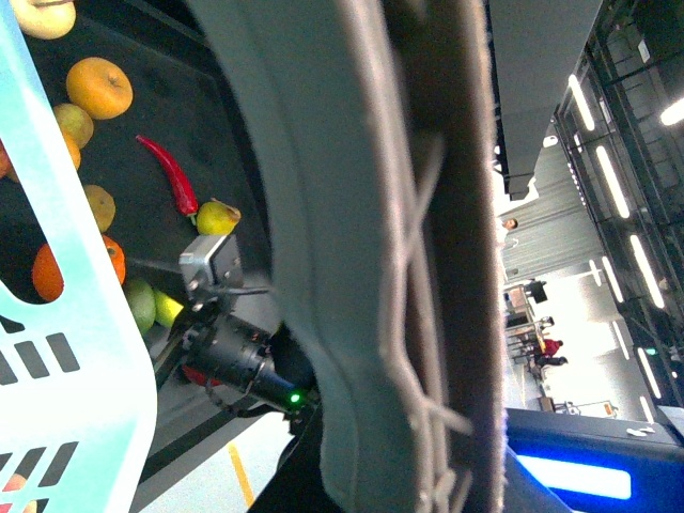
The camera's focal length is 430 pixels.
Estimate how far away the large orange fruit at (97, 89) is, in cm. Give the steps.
Physical span: about 7.8 cm
Edge pixels: (80, 107), (119, 68)
Apparent span = sqrt((119 - 80)^2 + (107 - 68)^2) = 55 px
Depth = focal length * physical span / apparent span = 430 * 7.8 / 55 = 61.0 cm
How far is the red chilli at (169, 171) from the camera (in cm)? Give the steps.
Physical span: about 13.8 cm
Edge pixels: (150, 140), (195, 214)
Apparent span = sqrt((195 - 150)^2 + (214 - 140)^2) = 87 px
Depth = focal length * physical span / apparent span = 430 * 13.8 / 87 = 68.2 cm
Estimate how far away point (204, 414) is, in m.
0.631
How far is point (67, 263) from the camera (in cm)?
20.4
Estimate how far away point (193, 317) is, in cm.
35.3
